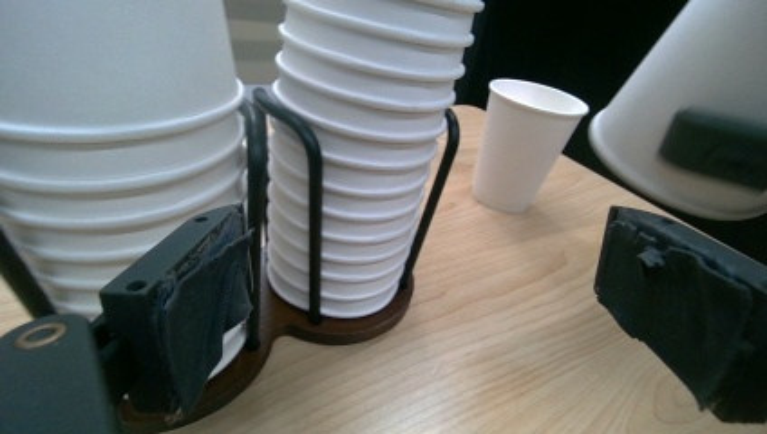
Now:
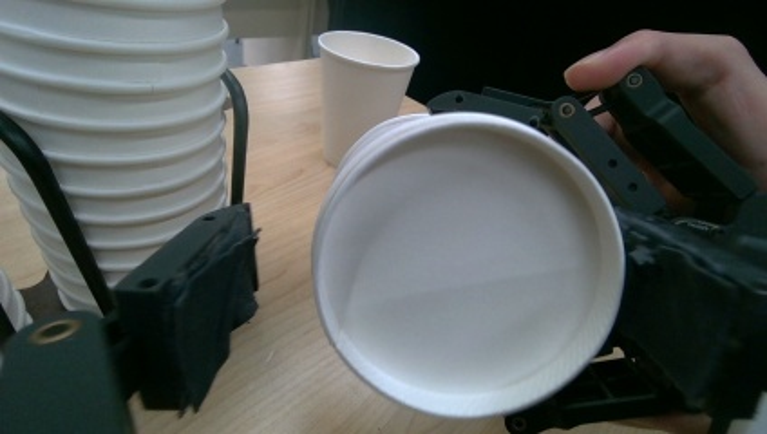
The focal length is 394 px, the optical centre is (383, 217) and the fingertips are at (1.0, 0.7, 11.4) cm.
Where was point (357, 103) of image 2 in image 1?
[520, 146]
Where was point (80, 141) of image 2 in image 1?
[349, 146]
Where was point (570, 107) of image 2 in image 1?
out of view
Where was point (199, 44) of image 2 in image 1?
[452, 75]
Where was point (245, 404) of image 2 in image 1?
[414, 408]
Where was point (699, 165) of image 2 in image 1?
out of view
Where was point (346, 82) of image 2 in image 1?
[513, 124]
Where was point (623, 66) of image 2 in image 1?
out of view
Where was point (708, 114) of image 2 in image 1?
out of view
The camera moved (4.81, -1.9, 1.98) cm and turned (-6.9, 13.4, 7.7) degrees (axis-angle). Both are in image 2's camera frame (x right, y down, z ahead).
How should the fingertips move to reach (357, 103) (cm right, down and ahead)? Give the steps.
Same point in image 1: (520, 146)
Lens distortion: small
With the camera's turn undone = (520, 146) rotated by (6.9, -13.4, -7.7) degrees = (412, 89)
Disparity in x = 412 - 357 = 55 px
Pixels from centre = 412 - 383 = 29 px
Depth = (focal length · move right - pixels from centre · move ahead) / disparity = (394 · 4.81 - 29 · 1.98) / 55 = (1895.14 - 57.42) / 55 = 1837.72 / 55 = 33.4 cm
Right of the camera = (x - centre x) · depth / focal length = (357 - 383) · 33.4 / 394 = -2.2 cm
Down from the camera = (y - centre y) · depth / focal length = (103 - 217) · 33.4 / 394 = -9.7 cm
Offset = (right, down, depth) - fingertips = (-2.2, -9.7, 33.4) - (1.0, 0.7, 11.4) = (-3.2, -10.4, 22.0) cm
Between the fingers? no
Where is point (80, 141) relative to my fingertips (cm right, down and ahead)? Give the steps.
Same point in image 1: (349, 146)
Lens distortion: small
With the camera's turn undone = (349, 146) rotated by (6.9, -13.4, -7.7) degrees = (236, 103)
Disparity in x = 236 - 80 = 156 px
Pixels from centre = 236 - 383 = -147 px
Depth = (focal length · move right - pixels from centre · move ahead) / disparity = (394 · 4.81 - (-147) · 1.98) / 156 = (1895.14 - (-291.06)) / 156 = 2186.2 / 156 = 14.0 cm
Right of the camera = (x - centre x) · depth / focal length = (80 - 383) · 14.0 / 394 = -10.8 cm
Down from the camera = (y - centre y) · depth / focal length = (141 - 217) · 14.0 / 394 = -2.7 cm
Offset = (right, down, depth) - fingertips = (-10.8, -2.7, 14.0) - (1.0, 0.7, 11.4) = (-11.8, -3.4, 2.6) cm
Between the fingers? no
